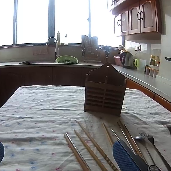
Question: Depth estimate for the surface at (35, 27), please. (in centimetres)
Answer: 209.3

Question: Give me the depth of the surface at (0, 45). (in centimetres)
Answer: 202.0

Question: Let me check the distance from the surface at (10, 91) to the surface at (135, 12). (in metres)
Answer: 1.940

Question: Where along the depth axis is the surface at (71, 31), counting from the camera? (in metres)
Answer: 2.222

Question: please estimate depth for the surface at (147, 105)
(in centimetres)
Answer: 62.3

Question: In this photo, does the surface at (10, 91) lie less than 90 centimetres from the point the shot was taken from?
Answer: No

